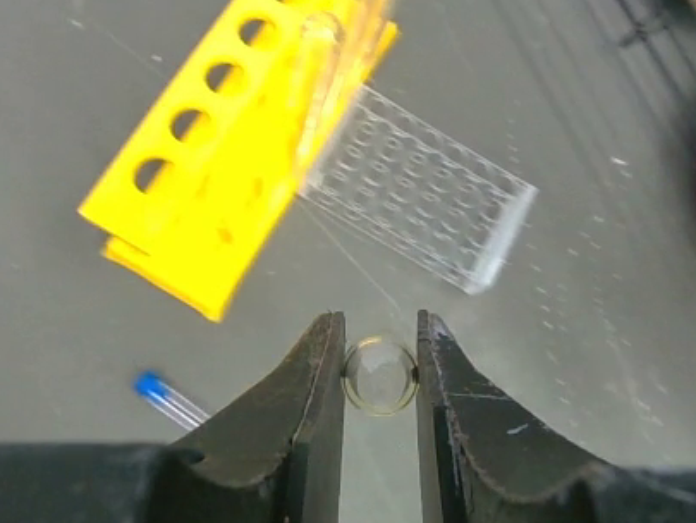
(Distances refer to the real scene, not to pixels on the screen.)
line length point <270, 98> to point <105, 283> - 14.7 cm
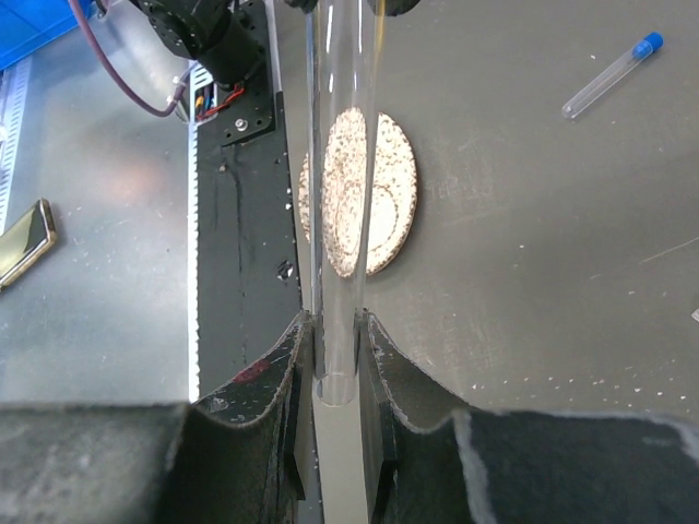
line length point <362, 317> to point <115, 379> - 41.7 cm
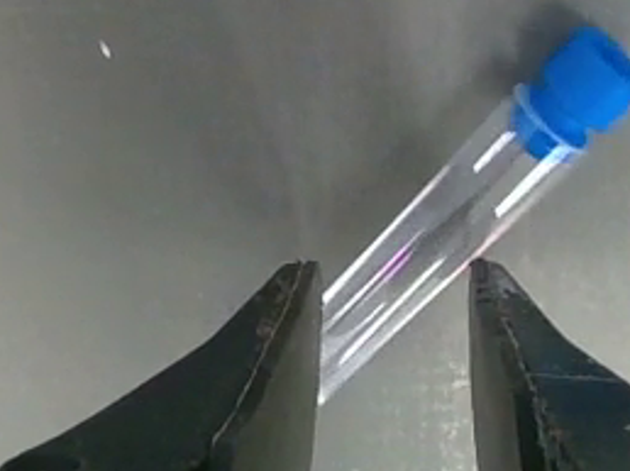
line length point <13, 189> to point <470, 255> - 7.4 cm
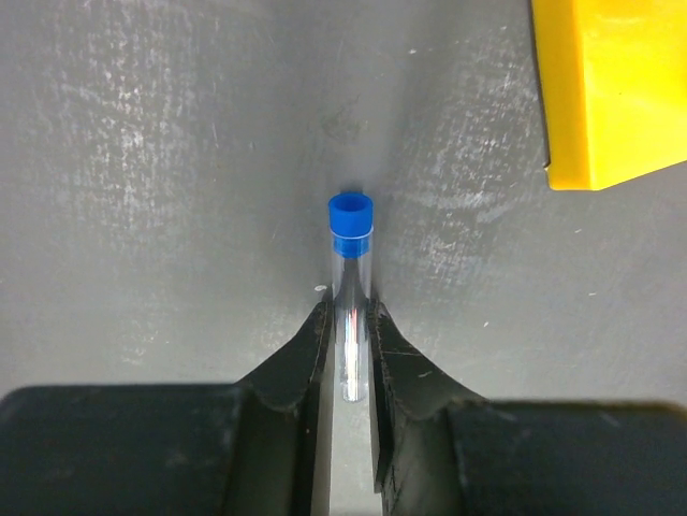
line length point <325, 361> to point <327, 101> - 6.8 cm
